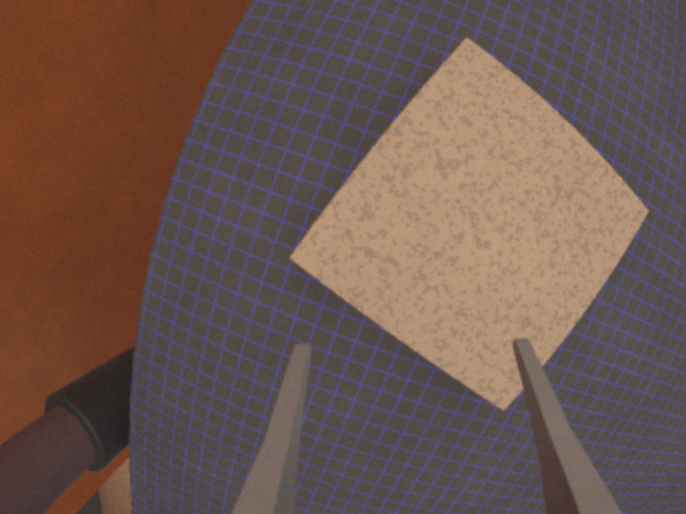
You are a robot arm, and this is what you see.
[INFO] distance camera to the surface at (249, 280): 9.1 inches
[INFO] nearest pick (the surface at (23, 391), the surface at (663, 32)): the surface at (663, 32)
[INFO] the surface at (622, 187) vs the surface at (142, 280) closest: the surface at (622, 187)
